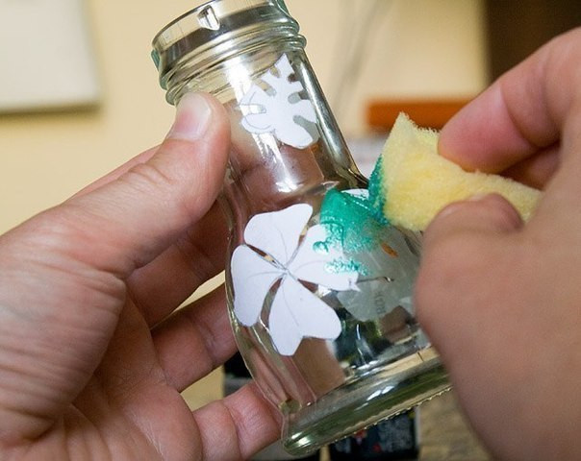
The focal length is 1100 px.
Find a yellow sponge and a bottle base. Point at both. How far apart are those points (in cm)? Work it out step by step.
Yellow sponge: at (434, 179), depth ≈ 35.3 cm
Bottle base: at (366, 401), depth ≈ 35.2 cm
Gap across the image ≈ 7.5 cm
Depth gap = 35.3 - 35.2 = 0.1 cm
Total distance = sqrt(gap across the image^2 + depth gap^2) = sqrt(7.5^2 + 0.1^2) = 7.5 cm
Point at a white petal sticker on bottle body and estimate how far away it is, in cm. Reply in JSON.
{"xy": [290, 273], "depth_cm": 36.0}
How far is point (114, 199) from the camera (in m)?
0.378
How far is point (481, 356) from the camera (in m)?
0.289
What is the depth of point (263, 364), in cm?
37.8
